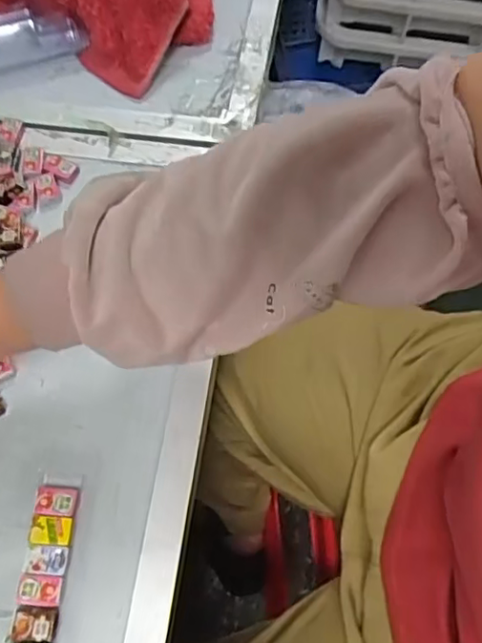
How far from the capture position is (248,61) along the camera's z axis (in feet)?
1.752

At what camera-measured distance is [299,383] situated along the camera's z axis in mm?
489

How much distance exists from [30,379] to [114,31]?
12.07 inches

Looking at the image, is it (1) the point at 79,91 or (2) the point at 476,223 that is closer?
(2) the point at 476,223

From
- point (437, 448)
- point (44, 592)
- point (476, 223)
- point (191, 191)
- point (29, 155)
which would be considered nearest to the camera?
point (476, 223)

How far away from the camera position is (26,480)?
39.4 centimetres

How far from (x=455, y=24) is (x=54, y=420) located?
2.238ft

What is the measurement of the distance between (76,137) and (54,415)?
0.240 m

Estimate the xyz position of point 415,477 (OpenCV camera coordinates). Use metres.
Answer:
(0.116, 0.104, 0.400)

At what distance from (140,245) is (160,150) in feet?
0.785

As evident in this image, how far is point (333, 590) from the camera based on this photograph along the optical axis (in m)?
0.470

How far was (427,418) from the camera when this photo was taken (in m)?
0.434

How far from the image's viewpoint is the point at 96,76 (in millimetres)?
530

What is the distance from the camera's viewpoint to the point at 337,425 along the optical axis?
0.481 metres

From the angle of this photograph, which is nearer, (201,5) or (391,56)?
(201,5)

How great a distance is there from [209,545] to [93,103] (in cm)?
58.3

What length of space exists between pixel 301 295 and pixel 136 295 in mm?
81

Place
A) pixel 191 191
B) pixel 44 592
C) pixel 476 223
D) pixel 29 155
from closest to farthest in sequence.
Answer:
pixel 476 223 → pixel 191 191 → pixel 44 592 → pixel 29 155

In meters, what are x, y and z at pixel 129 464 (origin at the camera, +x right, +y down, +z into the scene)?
(-0.073, 0.094, 0.390)

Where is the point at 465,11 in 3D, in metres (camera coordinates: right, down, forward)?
(0.271, -0.375, 0.734)

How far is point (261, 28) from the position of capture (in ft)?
1.812

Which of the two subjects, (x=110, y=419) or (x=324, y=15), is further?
(x=324, y=15)

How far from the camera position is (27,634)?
1.137ft
